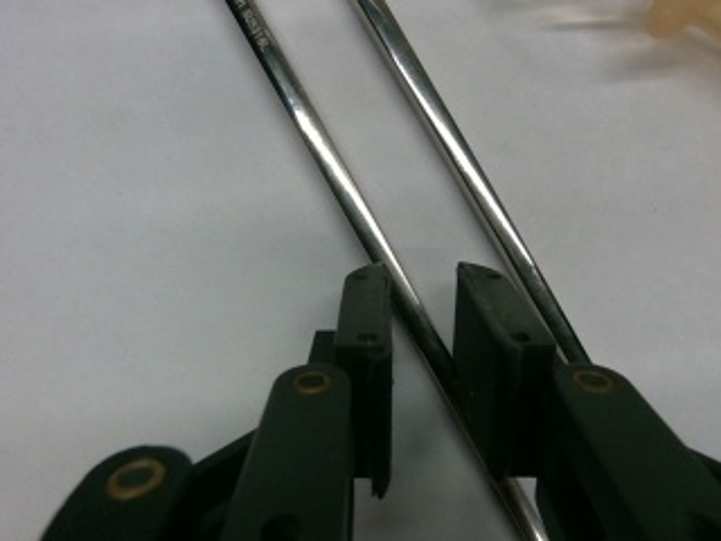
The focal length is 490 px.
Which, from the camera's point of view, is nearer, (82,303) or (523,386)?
(523,386)

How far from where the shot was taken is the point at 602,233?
0.110m

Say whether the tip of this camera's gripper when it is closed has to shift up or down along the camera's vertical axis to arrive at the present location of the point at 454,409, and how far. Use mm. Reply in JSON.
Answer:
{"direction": "down", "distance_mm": 22}

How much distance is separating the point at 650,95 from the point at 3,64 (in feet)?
0.513

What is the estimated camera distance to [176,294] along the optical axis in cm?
11.1

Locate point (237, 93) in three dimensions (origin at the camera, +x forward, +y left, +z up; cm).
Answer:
(11.8, 2.9, 4.2)

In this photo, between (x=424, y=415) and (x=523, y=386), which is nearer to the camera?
(x=523, y=386)

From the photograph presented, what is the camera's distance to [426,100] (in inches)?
4.57

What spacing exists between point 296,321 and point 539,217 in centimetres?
6.0

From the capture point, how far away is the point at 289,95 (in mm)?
117

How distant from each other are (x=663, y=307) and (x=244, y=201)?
98 millimetres

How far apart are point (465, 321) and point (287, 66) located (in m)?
0.076

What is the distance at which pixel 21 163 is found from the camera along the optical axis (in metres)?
0.117

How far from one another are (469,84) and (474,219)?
3.4 centimetres

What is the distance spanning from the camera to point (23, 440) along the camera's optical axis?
0.106 meters

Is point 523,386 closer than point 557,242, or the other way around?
point 523,386

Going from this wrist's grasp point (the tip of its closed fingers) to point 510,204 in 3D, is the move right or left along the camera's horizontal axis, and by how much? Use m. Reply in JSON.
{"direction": "right", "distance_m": 0.020}

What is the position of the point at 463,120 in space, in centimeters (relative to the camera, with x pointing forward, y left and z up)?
(11.5, -2.5, 3.6)

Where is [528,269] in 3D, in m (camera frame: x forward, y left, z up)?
(0.109, -0.038, 0.000)

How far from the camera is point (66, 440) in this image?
0.106 metres

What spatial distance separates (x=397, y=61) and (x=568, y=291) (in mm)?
68

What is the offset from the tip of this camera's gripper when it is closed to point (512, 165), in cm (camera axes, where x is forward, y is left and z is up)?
(0.0, -2.1, 3.2)

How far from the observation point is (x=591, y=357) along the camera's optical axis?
0.106 m

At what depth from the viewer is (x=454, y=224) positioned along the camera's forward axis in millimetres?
112

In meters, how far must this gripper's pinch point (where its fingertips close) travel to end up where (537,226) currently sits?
0.032
